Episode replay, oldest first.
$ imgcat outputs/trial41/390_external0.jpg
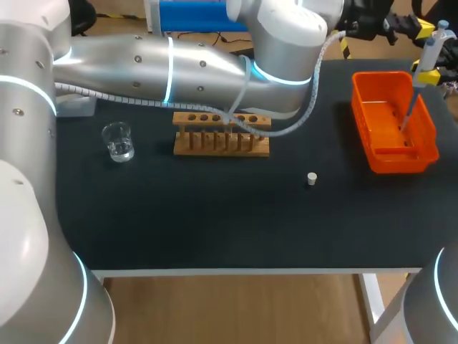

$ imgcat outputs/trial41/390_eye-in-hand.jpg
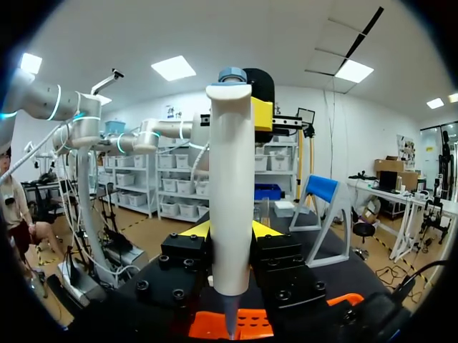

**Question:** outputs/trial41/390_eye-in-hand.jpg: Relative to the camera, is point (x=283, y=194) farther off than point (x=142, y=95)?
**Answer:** No.

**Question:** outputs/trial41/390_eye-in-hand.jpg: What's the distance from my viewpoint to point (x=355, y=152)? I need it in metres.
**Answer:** 2.33 metres.

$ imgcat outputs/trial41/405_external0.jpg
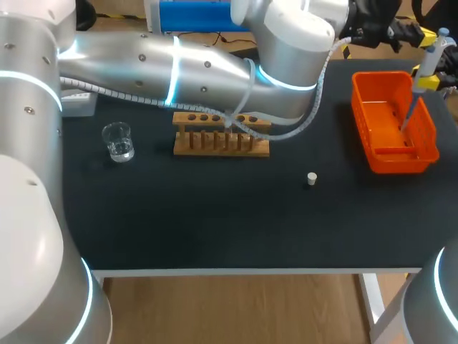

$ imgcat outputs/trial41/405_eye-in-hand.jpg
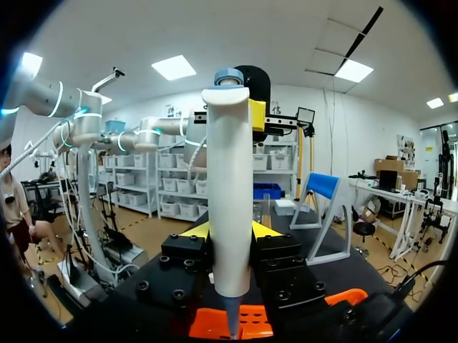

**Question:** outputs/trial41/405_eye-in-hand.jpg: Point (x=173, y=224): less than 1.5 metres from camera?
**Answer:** No.

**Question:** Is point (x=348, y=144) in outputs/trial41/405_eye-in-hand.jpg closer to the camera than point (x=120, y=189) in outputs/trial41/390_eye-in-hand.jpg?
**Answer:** Yes.

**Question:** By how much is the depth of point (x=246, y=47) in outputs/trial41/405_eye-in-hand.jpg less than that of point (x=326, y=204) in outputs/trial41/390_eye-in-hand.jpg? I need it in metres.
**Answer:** 0.87 metres.

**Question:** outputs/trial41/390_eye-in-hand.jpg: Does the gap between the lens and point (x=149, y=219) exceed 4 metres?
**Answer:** No.

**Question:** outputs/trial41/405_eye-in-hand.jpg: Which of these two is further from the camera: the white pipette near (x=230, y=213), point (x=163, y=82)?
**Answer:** Point (x=163, y=82).

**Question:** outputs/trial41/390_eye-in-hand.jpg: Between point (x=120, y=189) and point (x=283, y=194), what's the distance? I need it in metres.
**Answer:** 3.55 metres.

